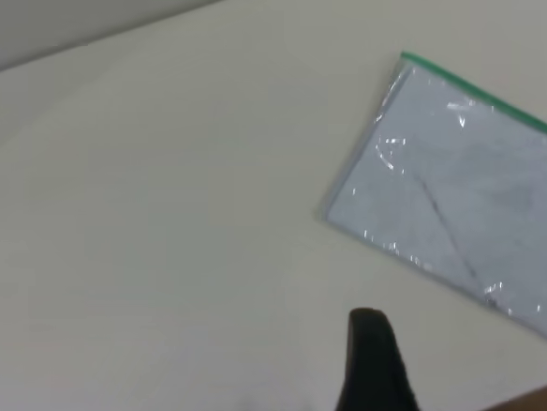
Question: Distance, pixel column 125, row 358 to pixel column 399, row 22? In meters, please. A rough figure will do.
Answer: Approximately 0.52 m.

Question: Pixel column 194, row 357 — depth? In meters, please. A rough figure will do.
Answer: Approximately 0.61 m.

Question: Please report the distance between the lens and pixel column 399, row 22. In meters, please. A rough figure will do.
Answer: Approximately 0.74 m.

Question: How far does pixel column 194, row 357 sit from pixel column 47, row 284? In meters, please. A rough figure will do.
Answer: Approximately 0.18 m.

